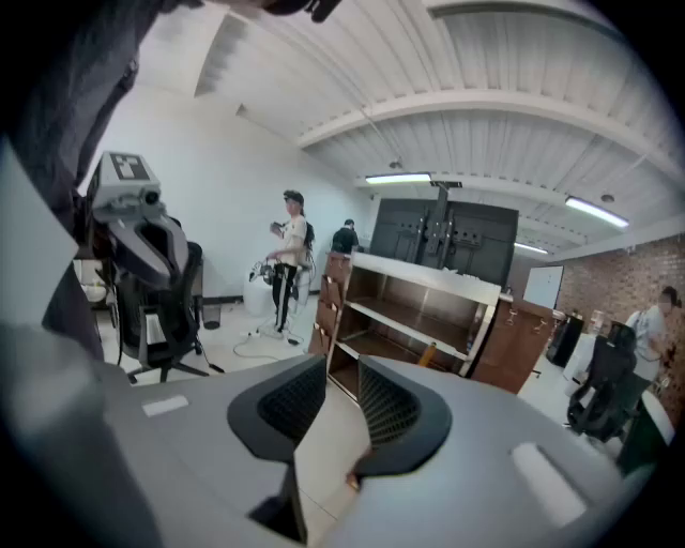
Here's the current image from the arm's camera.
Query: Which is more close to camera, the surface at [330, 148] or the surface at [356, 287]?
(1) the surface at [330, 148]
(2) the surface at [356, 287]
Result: (2)
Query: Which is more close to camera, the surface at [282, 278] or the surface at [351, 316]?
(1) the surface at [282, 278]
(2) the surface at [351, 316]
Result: (2)
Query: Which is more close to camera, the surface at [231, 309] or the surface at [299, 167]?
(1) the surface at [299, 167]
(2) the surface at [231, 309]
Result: (2)
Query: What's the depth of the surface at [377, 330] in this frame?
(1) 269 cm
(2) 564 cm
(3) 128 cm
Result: (3)
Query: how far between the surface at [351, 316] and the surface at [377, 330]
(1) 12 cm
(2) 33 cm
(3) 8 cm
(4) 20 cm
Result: (2)
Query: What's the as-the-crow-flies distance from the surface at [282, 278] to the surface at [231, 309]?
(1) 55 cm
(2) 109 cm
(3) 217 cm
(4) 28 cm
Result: (2)
